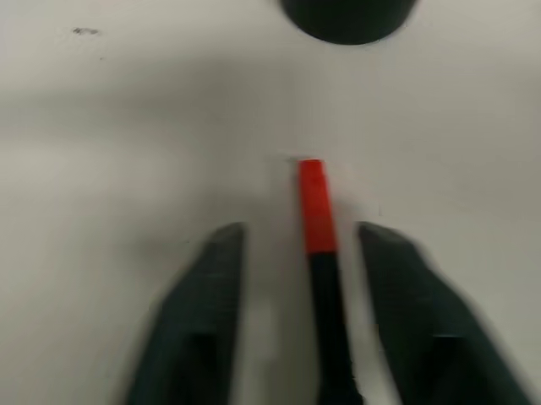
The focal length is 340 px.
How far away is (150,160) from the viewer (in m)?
0.119

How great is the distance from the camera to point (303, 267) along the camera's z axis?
0.354 ft

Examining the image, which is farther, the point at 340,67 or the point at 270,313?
the point at 340,67

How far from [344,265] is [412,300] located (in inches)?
1.49

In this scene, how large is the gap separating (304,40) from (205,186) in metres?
0.078

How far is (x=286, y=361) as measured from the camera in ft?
0.316

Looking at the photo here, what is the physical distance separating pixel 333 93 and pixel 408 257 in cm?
7.7

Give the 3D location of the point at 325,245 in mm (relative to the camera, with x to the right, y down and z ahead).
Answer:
(17, 13, 105)

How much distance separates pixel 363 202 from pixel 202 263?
6.2cm

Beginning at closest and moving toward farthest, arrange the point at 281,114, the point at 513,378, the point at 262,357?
1. the point at 513,378
2. the point at 262,357
3. the point at 281,114

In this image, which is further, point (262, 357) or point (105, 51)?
point (105, 51)

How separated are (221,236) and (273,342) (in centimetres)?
3.5

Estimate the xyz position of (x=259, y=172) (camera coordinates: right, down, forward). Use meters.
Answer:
(-0.004, -0.011, 0.119)

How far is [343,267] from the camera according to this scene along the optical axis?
0.355ft

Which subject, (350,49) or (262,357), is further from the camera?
(350,49)

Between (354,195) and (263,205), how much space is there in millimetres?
32

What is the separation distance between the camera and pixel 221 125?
12.5 centimetres

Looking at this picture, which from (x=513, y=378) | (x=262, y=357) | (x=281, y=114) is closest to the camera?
(x=513, y=378)

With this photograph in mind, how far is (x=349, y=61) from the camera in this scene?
14.0cm

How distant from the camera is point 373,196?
11.7 centimetres

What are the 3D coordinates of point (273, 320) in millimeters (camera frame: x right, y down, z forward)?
(1, 35, 100)

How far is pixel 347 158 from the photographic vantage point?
0.122 meters

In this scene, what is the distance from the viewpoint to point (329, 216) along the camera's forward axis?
0.357 ft
